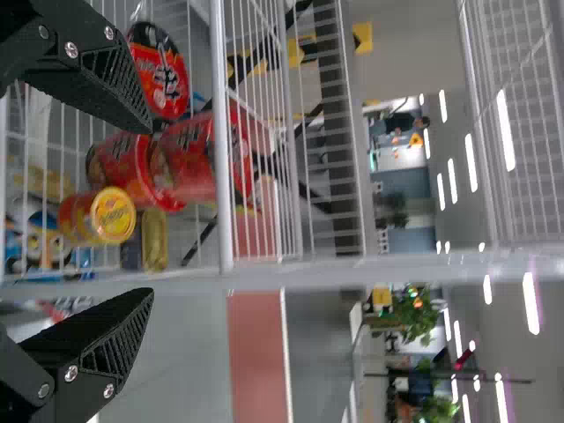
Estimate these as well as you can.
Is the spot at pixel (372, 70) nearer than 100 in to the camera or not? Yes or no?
Yes
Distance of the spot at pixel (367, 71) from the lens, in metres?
1.872
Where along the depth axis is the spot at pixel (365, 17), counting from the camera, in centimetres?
150.1
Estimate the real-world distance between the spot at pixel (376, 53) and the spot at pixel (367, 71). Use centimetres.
17.7
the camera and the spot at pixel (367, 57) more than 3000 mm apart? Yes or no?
No
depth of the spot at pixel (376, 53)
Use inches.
66.8
